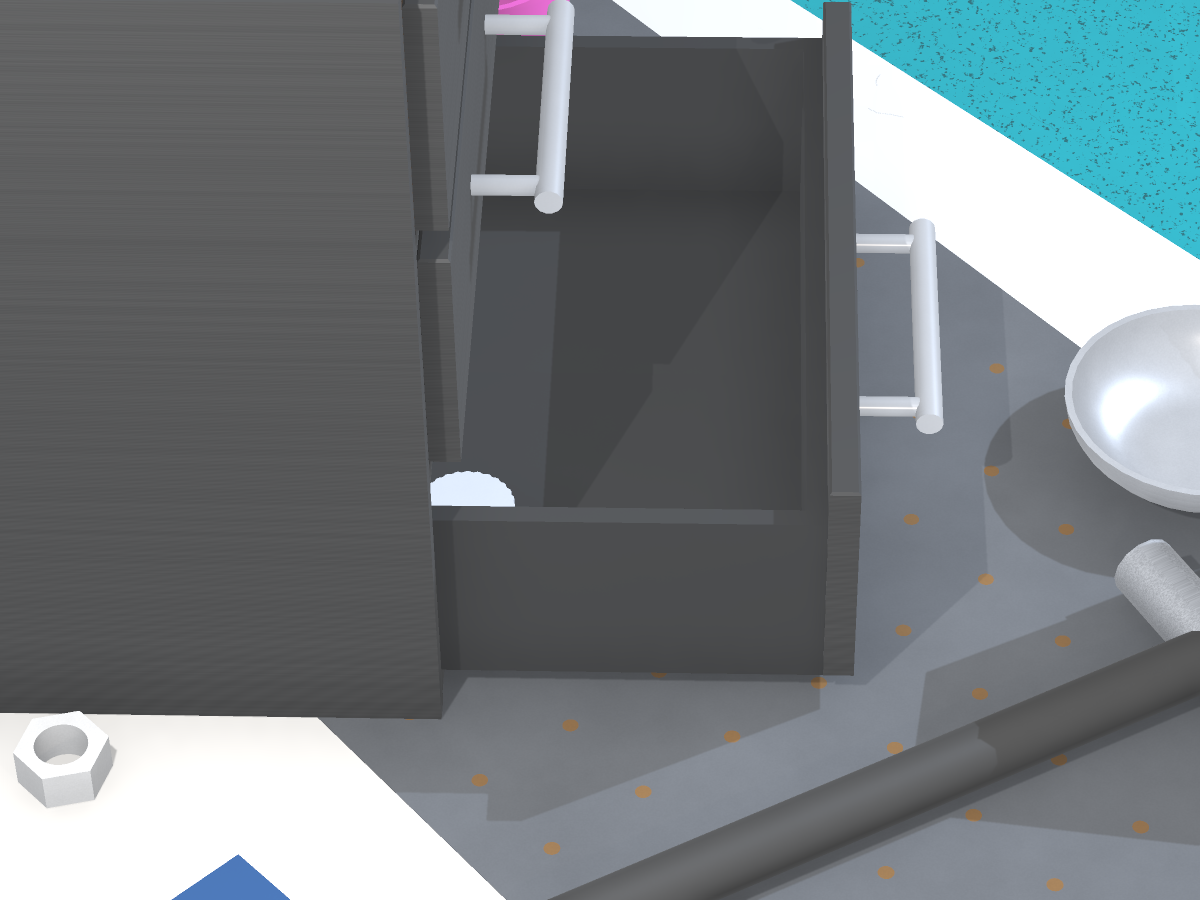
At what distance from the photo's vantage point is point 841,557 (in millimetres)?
1526

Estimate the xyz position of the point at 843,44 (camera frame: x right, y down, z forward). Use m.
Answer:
(0.103, -0.172, 1.700)

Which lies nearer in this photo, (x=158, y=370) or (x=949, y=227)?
(x=158, y=370)

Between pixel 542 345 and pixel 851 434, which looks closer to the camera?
pixel 851 434

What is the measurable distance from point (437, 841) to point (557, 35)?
324mm

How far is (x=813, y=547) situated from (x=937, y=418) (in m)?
0.104

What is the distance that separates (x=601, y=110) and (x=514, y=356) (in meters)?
0.125

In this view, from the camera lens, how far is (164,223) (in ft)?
4.598

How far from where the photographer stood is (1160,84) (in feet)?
9.707

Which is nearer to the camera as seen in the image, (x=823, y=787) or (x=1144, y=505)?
(x=823, y=787)

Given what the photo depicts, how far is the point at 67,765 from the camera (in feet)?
5.041

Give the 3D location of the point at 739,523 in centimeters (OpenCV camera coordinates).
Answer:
(5.3, 2.8, 151.9)

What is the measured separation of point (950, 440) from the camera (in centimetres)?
168.4

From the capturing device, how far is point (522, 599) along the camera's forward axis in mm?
1550

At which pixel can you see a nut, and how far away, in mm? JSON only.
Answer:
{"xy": [57, 742], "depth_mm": 1558}

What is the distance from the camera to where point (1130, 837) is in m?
1.525

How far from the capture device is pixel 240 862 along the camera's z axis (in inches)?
58.21

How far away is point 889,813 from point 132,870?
0.287 meters
